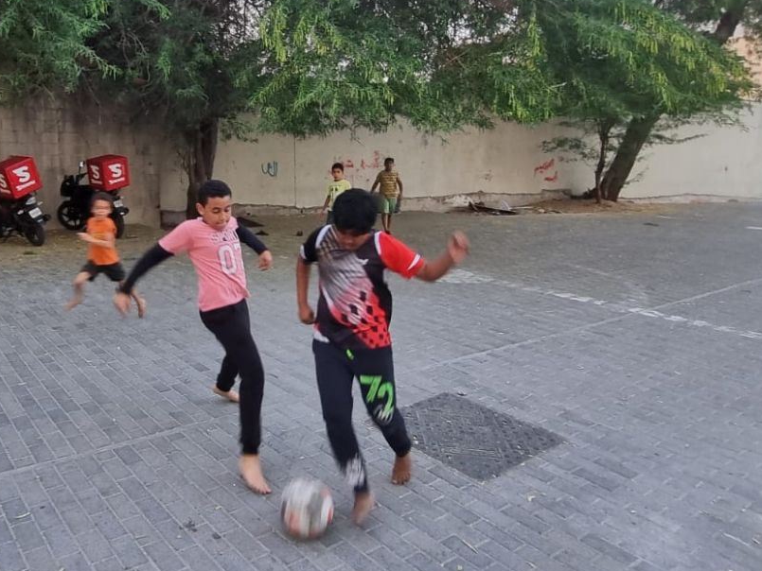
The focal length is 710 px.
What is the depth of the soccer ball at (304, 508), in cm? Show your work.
Endpoints: (305, 477), (305, 539)
Actual size ≈ 27.8 cm
Apparent size = 539 - 477 = 62 px
Distance from the camera = focal length * actual size / apparent size = 710 * 27.8 / 62 = 318.4 cm
